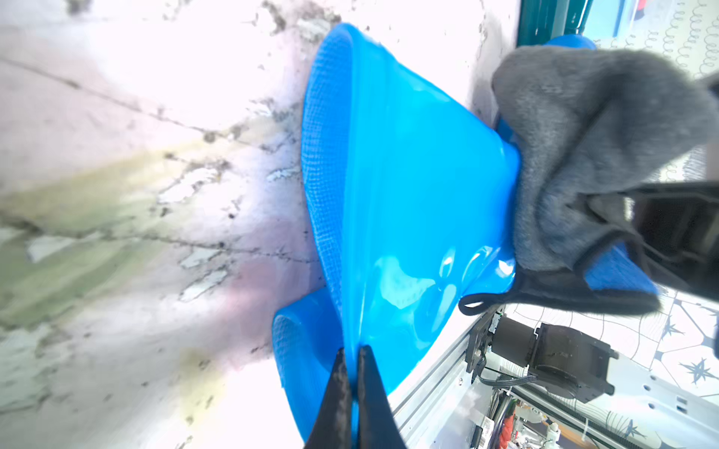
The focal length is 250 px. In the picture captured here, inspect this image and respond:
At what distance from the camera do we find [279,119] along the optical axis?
3.68 inches

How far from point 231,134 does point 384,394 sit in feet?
0.289

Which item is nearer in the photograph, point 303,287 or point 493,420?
point 303,287

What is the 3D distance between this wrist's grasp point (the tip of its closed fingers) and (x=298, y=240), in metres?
0.051

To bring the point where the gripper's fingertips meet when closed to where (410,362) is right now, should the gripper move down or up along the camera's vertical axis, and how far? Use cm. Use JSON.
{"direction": "down", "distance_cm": 3.3}

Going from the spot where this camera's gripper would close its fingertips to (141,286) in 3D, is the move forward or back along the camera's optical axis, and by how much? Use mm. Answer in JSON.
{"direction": "back", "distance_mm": 21}

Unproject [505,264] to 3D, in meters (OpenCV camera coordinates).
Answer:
(0.131, 0.037, 0.219)

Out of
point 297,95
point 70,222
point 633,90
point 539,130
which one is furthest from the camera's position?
point 539,130

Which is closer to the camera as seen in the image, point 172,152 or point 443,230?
point 172,152

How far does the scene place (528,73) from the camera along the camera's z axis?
171mm

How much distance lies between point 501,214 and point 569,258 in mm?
54

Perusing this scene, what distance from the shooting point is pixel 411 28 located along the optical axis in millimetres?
138

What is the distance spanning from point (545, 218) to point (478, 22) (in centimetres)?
14.9

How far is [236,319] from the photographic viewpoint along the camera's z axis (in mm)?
98

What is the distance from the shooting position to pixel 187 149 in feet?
0.247

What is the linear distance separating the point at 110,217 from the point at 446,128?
0.127 metres

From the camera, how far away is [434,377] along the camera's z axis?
0.954 ft

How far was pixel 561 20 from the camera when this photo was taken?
261 mm

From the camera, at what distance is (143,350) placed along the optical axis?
78mm

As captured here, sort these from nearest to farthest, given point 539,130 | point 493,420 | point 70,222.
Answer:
1. point 70,222
2. point 539,130
3. point 493,420

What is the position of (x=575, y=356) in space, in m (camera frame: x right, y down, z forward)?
(0.319, 0.185, 0.363)

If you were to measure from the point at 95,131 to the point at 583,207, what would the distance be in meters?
0.253

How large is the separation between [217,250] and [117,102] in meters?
0.046

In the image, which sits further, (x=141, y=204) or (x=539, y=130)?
(x=539, y=130)

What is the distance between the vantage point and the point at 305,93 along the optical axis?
97mm

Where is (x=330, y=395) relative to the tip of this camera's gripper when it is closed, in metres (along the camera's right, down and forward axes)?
(-0.007, -0.004, -0.024)

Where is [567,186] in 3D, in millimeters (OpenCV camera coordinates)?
(149, -21, 176)
